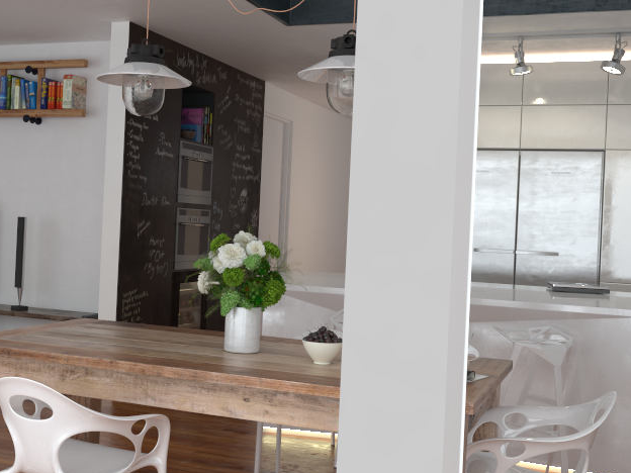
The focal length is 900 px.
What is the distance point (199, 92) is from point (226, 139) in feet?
1.56

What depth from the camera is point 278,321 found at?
5.09 meters

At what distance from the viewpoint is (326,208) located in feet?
33.2

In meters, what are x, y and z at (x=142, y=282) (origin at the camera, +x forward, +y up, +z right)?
(6.16, -0.32, -1.21)

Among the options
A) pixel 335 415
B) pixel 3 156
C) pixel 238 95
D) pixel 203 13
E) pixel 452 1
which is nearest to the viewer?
pixel 452 1

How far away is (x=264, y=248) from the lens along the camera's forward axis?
10.7 feet

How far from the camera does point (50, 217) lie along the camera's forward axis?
262 inches

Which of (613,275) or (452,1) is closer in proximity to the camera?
(452,1)

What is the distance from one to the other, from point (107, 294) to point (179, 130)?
1419mm

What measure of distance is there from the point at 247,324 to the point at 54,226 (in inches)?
151

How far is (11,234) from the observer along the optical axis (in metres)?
6.77

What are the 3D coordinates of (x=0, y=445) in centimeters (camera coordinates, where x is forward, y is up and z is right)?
(454, -108, -163)

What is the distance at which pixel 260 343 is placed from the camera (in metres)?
3.56

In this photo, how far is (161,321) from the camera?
6.46 metres

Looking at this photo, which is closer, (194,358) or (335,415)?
(335,415)

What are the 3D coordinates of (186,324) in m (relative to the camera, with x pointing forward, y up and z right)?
(6.85, -0.68, -0.99)

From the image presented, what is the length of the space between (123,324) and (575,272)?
3.68m

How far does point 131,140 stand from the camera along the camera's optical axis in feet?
19.5

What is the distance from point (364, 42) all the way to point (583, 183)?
597 centimetres

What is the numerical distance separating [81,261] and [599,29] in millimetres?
3890

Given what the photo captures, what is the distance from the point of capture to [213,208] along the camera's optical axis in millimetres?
7239

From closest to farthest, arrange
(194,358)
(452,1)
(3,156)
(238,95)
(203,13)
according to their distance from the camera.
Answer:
1. (452,1)
2. (194,358)
3. (203,13)
4. (3,156)
5. (238,95)

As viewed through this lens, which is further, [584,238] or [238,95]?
[238,95]
